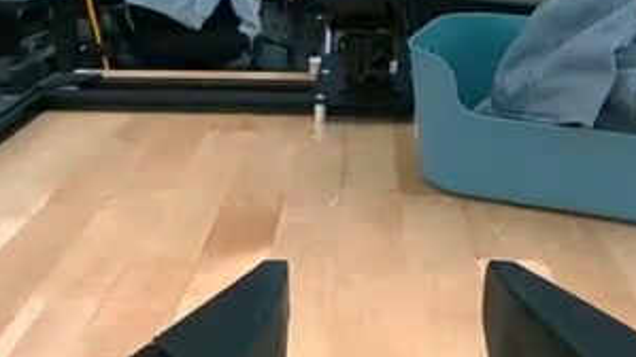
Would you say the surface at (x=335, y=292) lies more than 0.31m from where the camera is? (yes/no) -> Yes.
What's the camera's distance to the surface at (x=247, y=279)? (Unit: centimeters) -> 9.6cm.
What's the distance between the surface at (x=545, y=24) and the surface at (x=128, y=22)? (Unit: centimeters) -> 274.7cm.
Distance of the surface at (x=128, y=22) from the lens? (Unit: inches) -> 119.4in.
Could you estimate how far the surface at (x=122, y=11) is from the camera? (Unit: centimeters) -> 299.3cm.
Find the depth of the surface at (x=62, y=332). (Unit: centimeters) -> 39.5cm.
